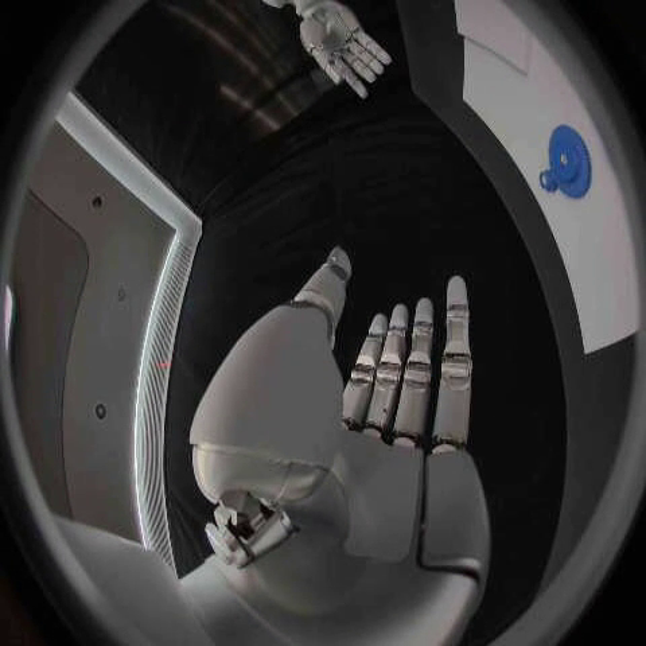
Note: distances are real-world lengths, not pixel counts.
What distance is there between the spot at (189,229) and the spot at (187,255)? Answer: 0.6 feet
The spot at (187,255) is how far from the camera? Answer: 4.1 feet
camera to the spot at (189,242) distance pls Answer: 4.1 feet
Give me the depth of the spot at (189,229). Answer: 4.0 feet
